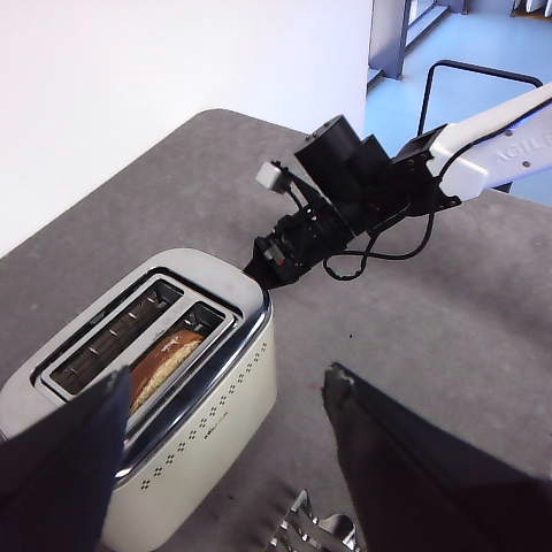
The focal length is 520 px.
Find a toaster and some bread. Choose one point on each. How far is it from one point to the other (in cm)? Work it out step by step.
Toaster: pixel (189, 430), depth ≈ 43.1 cm
Bread: pixel (158, 365), depth ≈ 45.3 cm
Offset across the image ≈ 5.8 cm
Depth offset = 45.3 − 43.1 = 2.2 cm
Distance = √(offset across the image² + depth offset²) = √(5.8² + 2.2²) = 6.2 cm
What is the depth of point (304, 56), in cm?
135.0
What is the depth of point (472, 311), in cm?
67.9
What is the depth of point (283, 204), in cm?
86.9
